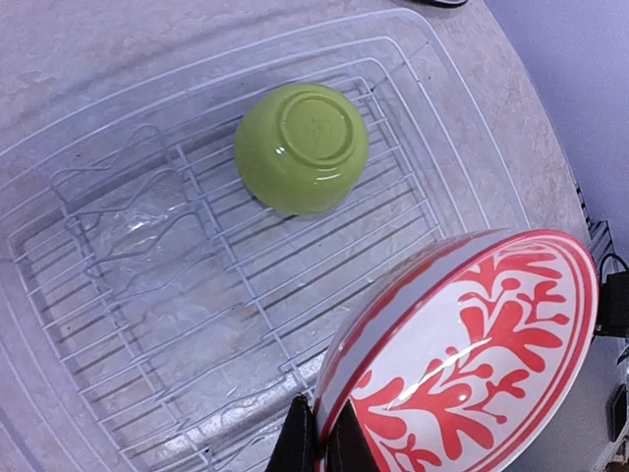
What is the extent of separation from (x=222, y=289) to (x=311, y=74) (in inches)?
8.95

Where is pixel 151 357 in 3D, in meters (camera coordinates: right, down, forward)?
(-0.138, 0.102, 0.259)

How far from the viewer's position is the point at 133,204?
26.5cm

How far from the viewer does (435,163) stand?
368 mm

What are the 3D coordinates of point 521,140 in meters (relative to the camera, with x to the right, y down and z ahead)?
(0.299, -0.140, 0.430)

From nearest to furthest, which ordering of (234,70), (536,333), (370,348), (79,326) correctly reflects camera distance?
(370,348)
(536,333)
(79,326)
(234,70)

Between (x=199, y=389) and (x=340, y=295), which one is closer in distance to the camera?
(x=199, y=389)

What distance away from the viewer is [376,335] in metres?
0.07

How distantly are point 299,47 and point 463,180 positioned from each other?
23.8 centimetres

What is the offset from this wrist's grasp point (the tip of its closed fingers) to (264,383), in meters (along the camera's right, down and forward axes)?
(-0.046, 0.079, 0.193)

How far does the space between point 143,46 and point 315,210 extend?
23.5 centimetres

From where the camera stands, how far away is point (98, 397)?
0.782 ft

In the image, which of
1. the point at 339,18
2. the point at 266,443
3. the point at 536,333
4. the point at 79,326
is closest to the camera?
the point at 536,333

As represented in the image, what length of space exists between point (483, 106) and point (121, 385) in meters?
0.52

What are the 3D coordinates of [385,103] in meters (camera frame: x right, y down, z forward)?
(0.077, -0.144, 0.354)

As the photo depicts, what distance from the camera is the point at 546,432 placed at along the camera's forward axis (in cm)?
40.9

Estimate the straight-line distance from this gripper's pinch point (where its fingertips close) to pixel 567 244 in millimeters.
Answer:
96

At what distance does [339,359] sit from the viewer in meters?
0.08

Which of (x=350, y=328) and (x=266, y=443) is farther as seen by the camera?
(x=266, y=443)

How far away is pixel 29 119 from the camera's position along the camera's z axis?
0.770ft

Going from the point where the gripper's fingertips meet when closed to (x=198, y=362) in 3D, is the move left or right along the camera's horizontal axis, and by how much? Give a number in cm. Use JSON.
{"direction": "left", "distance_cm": 10.1}

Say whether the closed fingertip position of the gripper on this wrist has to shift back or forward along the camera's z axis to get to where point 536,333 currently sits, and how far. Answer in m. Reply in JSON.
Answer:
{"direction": "forward", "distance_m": 0.028}

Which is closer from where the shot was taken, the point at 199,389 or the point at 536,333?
the point at 536,333

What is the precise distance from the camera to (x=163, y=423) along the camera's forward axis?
25.5cm

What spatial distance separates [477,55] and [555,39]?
20.6 centimetres

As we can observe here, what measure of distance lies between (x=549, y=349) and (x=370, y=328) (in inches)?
3.98

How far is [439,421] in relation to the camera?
0.422 ft
